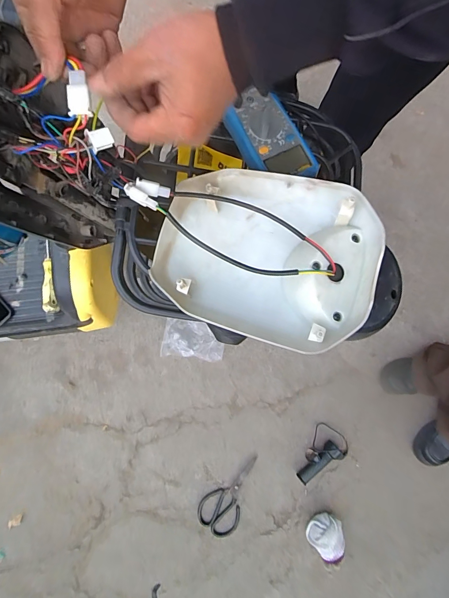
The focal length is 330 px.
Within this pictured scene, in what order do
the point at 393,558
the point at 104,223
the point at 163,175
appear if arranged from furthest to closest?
the point at 393,558 > the point at 163,175 > the point at 104,223

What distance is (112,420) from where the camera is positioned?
0.94m

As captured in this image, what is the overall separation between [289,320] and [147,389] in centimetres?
69.9

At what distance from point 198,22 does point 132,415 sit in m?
0.91

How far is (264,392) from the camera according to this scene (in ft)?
3.16

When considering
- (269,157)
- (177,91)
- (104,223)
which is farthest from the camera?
(104,223)

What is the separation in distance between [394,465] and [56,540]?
934 mm

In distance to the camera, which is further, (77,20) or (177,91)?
(77,20)

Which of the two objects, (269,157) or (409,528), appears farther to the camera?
(409,528)

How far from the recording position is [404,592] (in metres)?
0.87

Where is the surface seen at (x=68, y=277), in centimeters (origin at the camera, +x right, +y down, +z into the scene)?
(-26.7, -3.7, 57.1)

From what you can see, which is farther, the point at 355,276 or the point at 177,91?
the point at 355,276

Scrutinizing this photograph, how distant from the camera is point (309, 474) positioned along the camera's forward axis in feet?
2.90

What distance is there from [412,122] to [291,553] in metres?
1.32

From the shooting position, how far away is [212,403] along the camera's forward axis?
94.9 centimetres

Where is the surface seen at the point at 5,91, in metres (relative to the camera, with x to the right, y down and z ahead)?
(-0.176, -0.166, 0.268)

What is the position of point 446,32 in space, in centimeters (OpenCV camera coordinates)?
(14.9, -17.9, 22.4)

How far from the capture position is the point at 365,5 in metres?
0.21

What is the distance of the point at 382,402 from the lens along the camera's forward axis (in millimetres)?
931

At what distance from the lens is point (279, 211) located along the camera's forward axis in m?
0.40

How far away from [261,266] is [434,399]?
2.598 feet

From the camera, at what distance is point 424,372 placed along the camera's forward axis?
886mm

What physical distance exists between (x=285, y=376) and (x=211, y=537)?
46.9 cm
